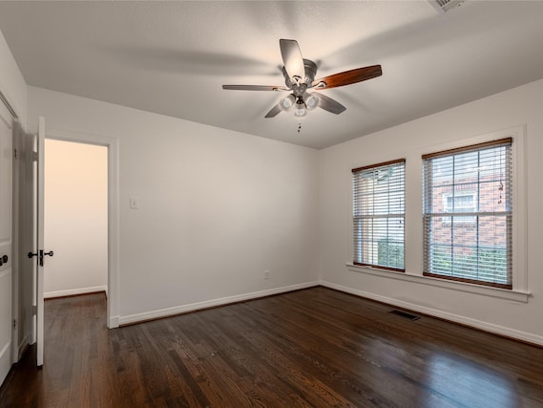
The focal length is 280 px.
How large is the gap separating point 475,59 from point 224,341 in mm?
3366

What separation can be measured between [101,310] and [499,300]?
468cm

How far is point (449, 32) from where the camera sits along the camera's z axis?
1.95m

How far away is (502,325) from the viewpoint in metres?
2.81

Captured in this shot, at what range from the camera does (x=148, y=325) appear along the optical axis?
3.14 meters

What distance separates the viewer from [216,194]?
388cm

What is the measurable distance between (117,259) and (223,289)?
1.44 meters

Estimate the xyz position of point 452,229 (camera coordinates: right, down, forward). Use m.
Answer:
(2.15, 0.31, 3.26)

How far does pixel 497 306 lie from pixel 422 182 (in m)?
1.57

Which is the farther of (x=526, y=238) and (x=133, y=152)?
(x=133, y=152)

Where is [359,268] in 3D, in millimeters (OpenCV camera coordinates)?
(1366, 995, 4289)

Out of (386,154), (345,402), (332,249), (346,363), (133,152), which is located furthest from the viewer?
(332,249)

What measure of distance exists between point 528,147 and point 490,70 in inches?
35.1

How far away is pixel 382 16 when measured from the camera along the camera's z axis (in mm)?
1803

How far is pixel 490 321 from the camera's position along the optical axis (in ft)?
9.49

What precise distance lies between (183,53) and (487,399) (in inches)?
130

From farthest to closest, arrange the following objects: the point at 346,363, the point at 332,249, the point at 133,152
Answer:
the point at 332,249 → the point at 133,152 → the point at 346,363

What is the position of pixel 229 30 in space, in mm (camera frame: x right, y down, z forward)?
(-292, -1209, 1929)

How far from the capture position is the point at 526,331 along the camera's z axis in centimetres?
266

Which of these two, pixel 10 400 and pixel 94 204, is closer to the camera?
pixel 10 400

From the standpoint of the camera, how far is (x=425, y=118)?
11.5 feet

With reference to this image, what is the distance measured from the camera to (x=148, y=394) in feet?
6.31

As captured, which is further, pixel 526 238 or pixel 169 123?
pixel 169 123
